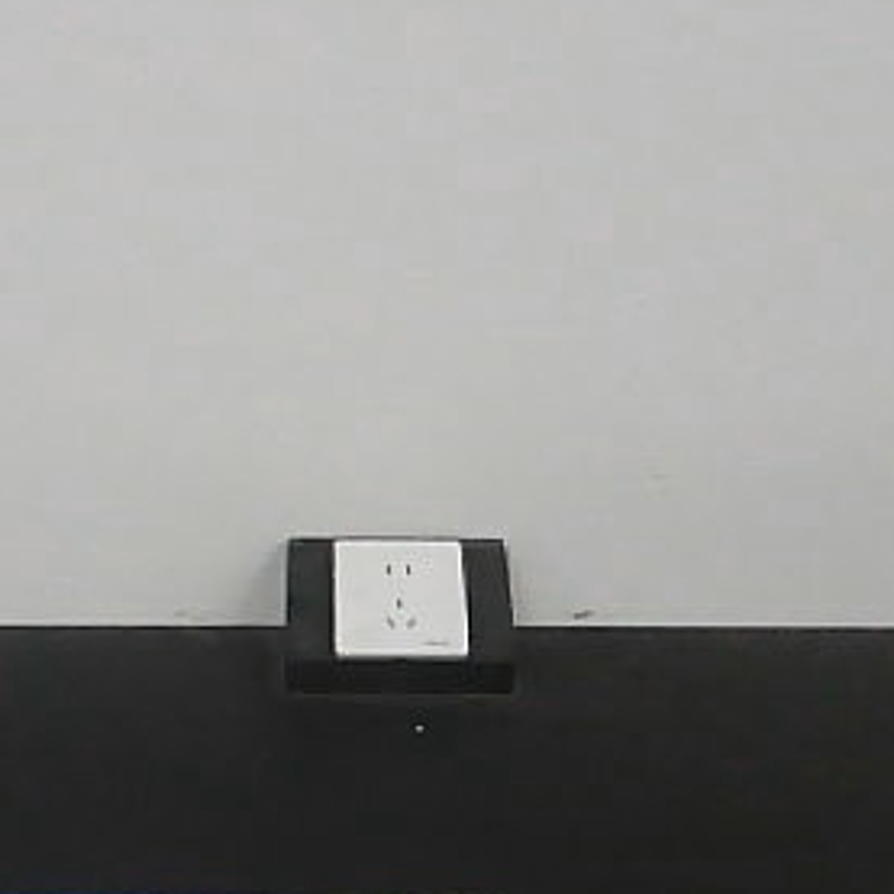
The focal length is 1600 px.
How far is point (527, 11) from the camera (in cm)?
92.8
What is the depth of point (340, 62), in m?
0.941
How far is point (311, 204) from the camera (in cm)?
97.3
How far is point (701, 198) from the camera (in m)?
0.973
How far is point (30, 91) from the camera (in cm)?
94.3
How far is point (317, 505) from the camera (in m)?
1.060
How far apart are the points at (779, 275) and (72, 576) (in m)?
0.497
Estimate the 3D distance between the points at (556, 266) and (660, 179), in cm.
7.9
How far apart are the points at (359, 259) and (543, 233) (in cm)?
11.4
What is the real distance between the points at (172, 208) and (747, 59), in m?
0.352
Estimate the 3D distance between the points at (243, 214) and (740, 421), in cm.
34.5
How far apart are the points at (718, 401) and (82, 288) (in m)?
0.411
